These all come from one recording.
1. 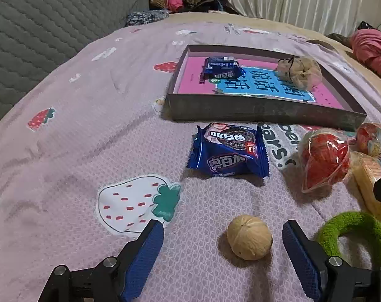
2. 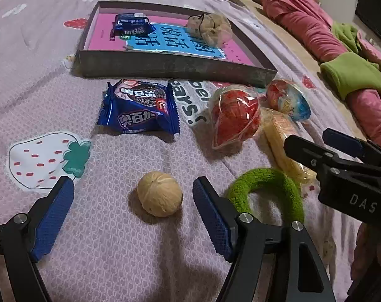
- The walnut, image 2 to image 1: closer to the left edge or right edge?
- Right edge.
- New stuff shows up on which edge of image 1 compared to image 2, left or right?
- Left.
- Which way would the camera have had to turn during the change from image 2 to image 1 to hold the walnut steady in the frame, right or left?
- Right.
